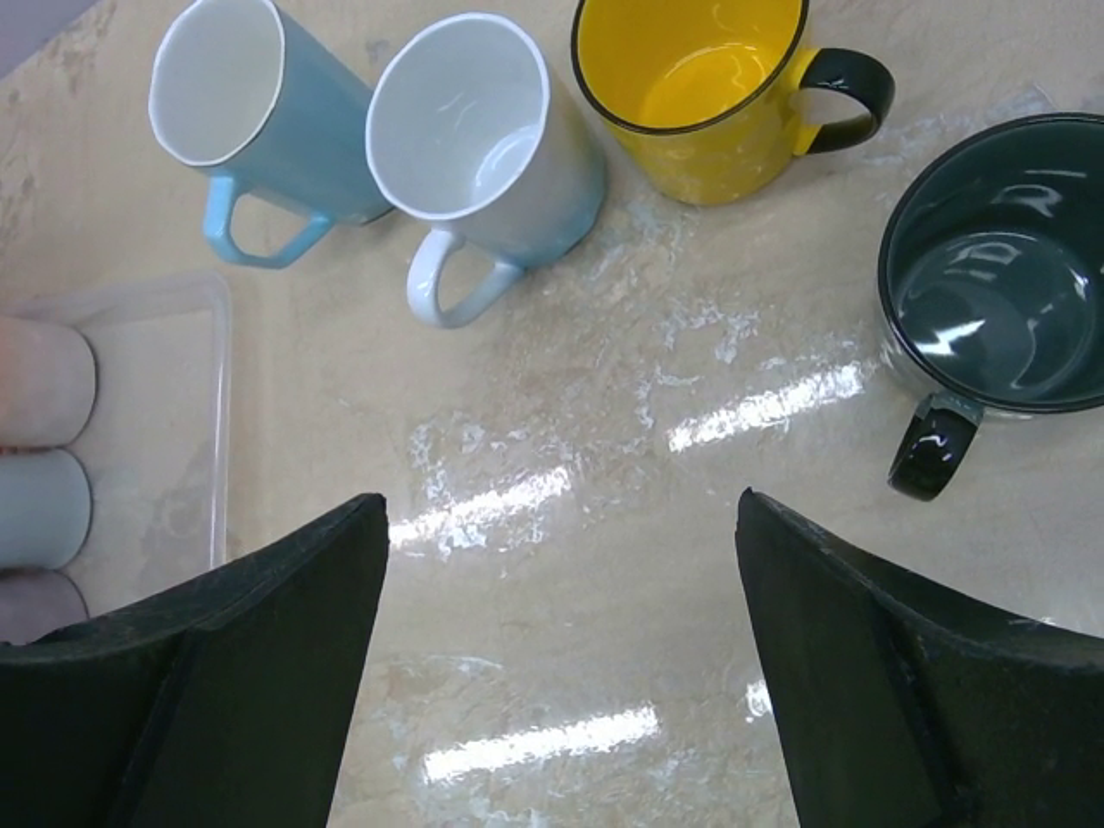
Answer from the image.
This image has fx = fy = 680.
Operator: Identify whichever of the light blue mug and the dark handle at 944,423 lies farther from the camera.
Robot: light blue mug
Operator: How long is the dark handle at 944,423 in actual size? Measure in inches. Digits only.
Robot: 1.3
